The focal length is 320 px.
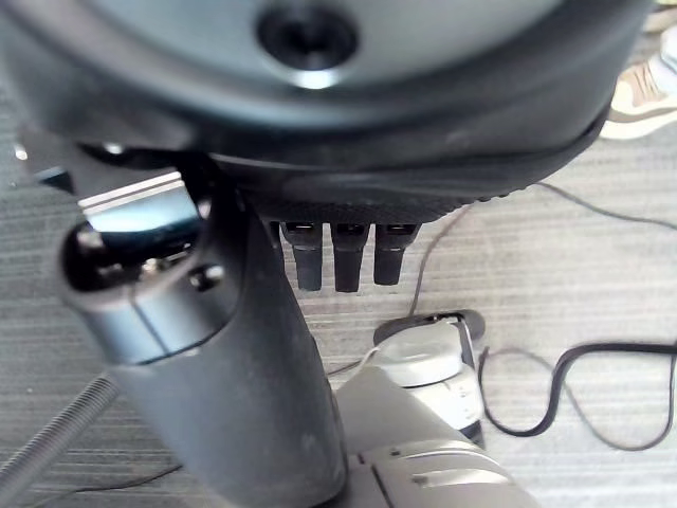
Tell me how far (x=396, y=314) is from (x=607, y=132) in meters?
0.524

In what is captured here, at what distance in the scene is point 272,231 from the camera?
0.362ft

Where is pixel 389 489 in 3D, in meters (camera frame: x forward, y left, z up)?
(0.113, -0.018, -0.079)

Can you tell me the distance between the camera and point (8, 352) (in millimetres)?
747

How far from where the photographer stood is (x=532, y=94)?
5.0 cm

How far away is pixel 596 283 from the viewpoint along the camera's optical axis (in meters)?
0.583

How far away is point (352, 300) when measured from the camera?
2.107 feet

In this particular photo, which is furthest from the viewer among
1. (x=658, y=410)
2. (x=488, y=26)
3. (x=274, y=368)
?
(x=658, y=410)

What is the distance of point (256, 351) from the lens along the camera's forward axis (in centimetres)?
6.3

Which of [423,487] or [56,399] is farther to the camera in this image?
[56,399]

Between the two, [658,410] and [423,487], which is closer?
[423,487]

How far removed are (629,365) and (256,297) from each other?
756mm

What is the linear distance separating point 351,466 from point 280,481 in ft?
0.198

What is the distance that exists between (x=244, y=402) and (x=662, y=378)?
792mm

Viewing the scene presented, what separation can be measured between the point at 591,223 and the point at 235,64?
733mm

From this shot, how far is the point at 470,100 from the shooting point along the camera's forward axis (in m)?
0.049

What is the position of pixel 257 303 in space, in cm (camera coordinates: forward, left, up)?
(6.2, 1.6, -0.7)

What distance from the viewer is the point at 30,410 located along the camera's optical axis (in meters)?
0.721

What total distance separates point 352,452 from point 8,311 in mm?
1011

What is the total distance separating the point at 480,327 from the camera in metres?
0.600

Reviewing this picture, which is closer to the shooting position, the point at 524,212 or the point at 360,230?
the point at 360,230

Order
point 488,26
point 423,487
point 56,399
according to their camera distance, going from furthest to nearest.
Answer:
point 56,399
point 423,487
point 488,26

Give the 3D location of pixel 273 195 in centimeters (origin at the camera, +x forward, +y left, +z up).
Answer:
(7.1, 1.5, 1.6)
